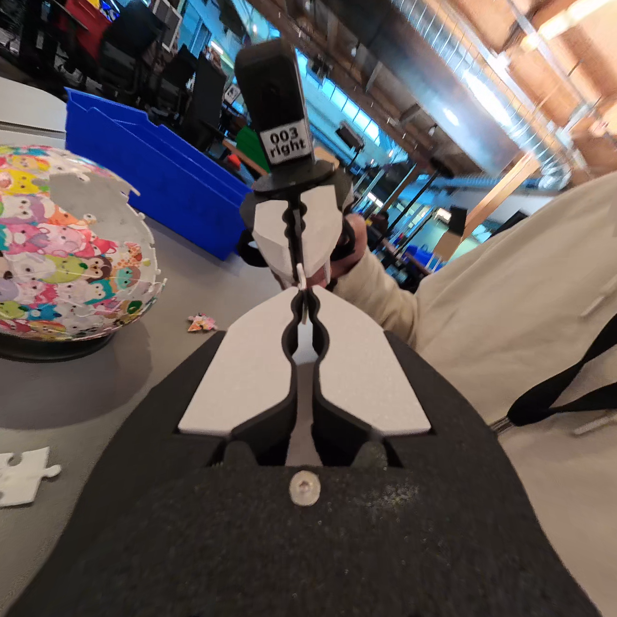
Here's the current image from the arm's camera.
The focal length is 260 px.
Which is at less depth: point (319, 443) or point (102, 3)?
point (319, 443)
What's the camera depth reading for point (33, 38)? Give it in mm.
approx. 2149 millimetres
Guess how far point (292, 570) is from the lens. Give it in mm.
approx. 40 millimetres
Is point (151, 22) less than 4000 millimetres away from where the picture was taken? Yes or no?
yes
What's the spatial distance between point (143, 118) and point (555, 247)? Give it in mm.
approx. 695 millimetres
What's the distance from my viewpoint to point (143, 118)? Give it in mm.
approx. 505 millimetres
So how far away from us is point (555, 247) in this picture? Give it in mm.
approx. 263 millimetres
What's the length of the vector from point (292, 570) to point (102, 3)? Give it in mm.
approx. 4459 millimetres
